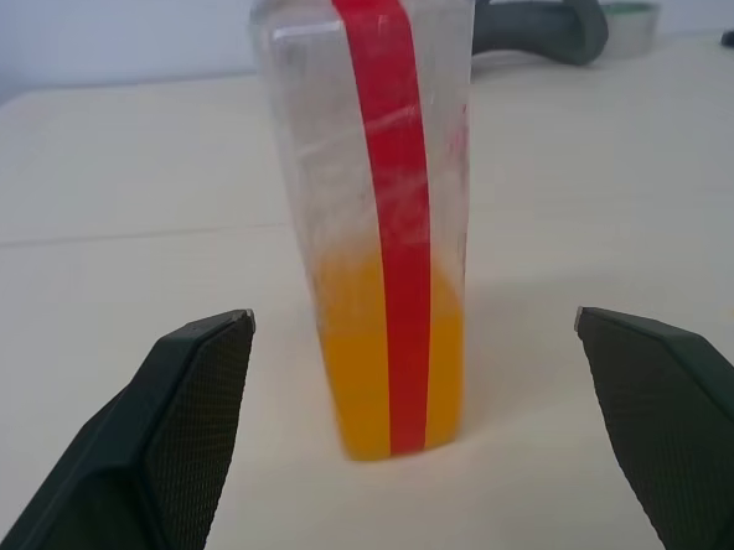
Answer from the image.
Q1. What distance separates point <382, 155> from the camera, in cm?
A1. approximately 11.0 cm

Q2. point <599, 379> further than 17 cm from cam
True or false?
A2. false

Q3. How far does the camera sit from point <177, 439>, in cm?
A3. approximately 6.5 cm

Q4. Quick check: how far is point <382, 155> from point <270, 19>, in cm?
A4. approximately 3.5 cm

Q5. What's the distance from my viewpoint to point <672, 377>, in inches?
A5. approximately 2.8 in

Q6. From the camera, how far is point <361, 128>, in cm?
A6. approximately 10.7 cm

